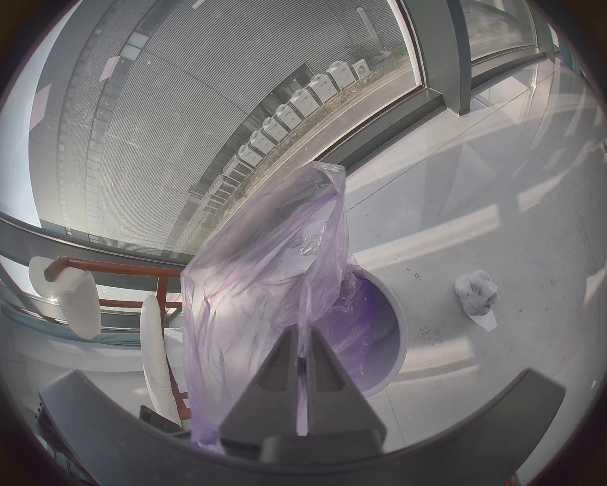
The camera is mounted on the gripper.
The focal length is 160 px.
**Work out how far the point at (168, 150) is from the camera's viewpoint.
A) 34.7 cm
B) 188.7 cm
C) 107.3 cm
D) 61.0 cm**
A)

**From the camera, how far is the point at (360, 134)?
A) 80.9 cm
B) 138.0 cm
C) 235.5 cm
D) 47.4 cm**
D)

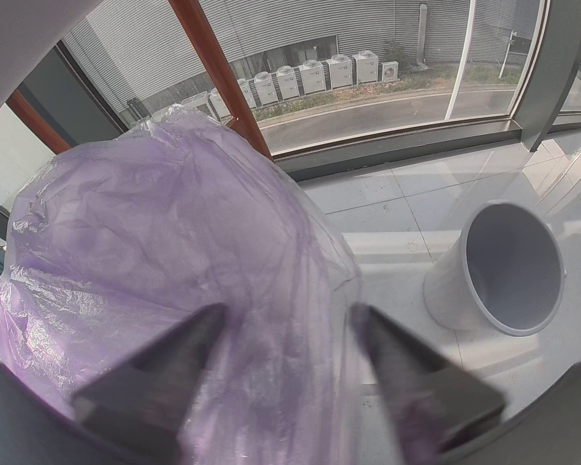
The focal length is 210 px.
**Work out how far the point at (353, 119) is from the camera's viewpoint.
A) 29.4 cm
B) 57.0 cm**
B)

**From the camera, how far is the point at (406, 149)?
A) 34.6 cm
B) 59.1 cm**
B)

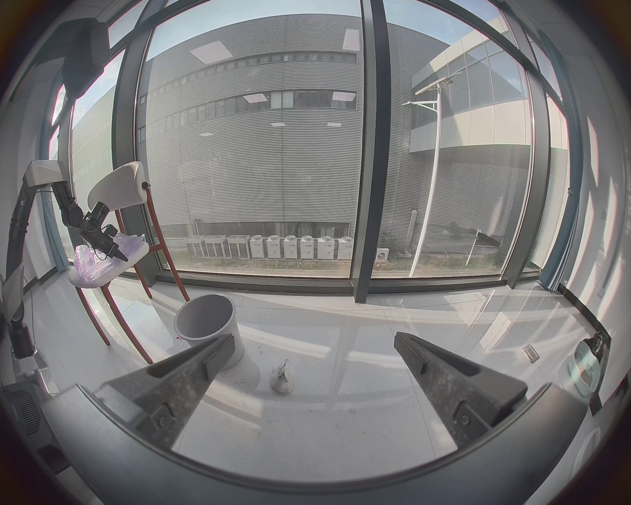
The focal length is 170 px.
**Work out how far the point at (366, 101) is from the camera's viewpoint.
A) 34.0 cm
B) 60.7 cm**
B)

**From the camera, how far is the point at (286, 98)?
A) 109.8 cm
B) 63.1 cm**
B)

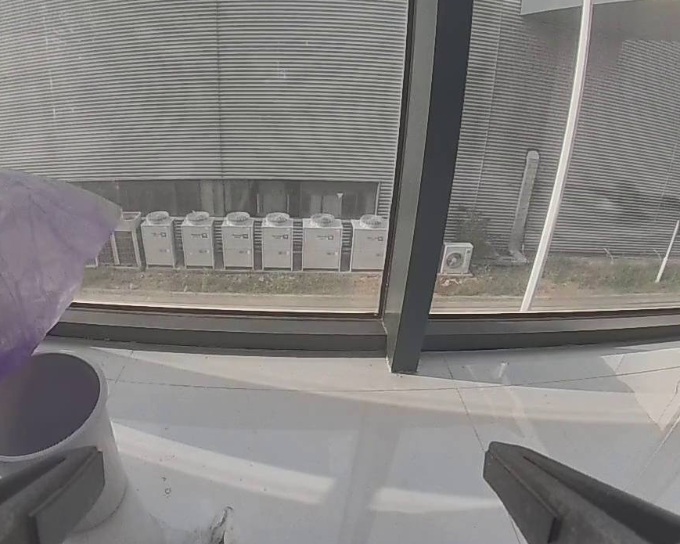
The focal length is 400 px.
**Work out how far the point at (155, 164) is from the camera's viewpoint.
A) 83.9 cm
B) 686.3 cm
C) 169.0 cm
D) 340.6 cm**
A)

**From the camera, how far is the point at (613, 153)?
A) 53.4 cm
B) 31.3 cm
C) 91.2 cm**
C)

